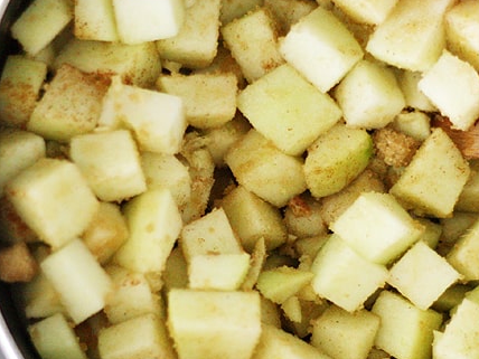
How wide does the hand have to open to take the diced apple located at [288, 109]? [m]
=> 0.017 meters
